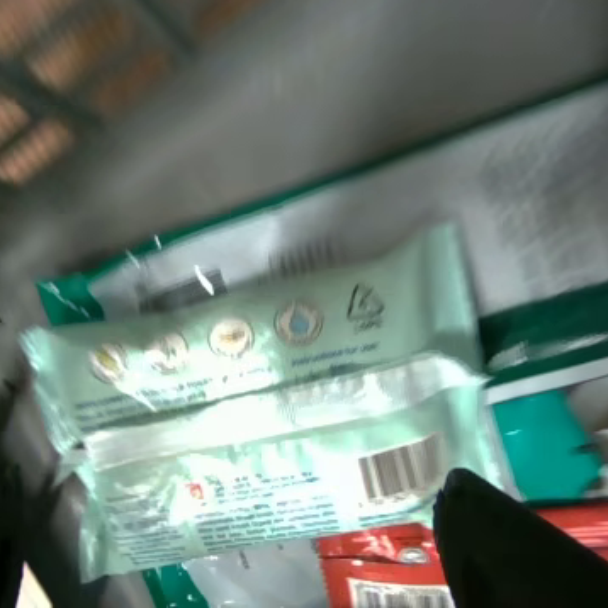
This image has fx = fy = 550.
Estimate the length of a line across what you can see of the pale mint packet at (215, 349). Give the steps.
Actual size ≈ 13.1 cm
Edges: (35, 389), (469, 294)
Size in the image = √((469 − 35)² + (389 − 294)²) = 444 px
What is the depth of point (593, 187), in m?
0.15
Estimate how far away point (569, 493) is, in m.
0.16
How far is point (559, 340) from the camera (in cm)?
15.2
